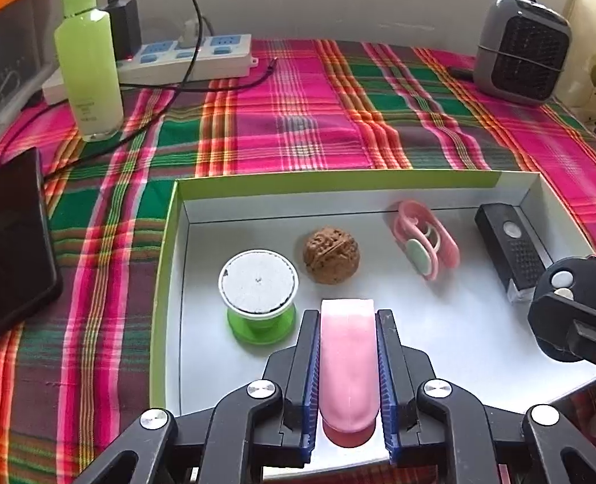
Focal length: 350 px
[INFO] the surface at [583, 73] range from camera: 45.4 centimetres
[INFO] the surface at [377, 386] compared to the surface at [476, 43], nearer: the surface at [377, 386]
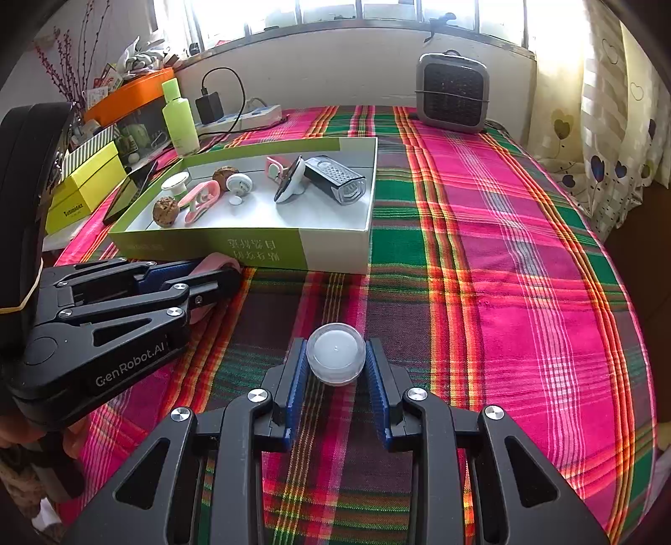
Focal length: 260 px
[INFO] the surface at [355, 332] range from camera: 11.7 centimetres
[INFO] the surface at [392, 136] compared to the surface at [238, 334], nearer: the surface at [238, 334]
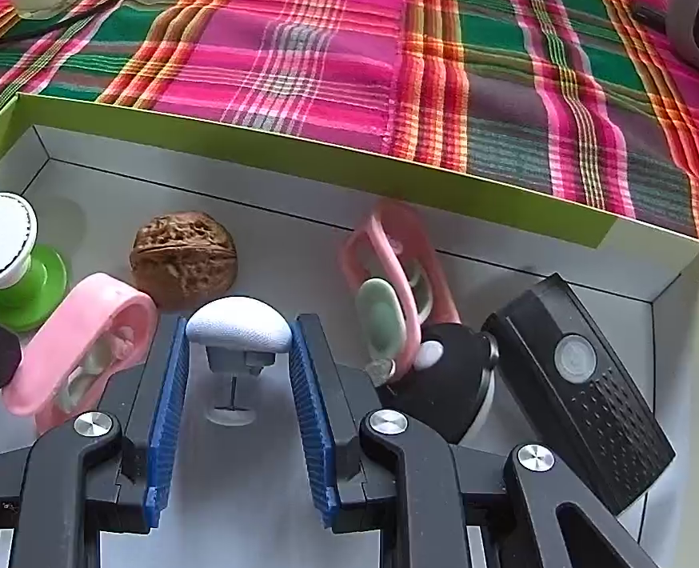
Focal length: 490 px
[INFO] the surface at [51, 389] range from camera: 10.0 centimetres
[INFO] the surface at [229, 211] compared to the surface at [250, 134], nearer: the surface at [250, 134]
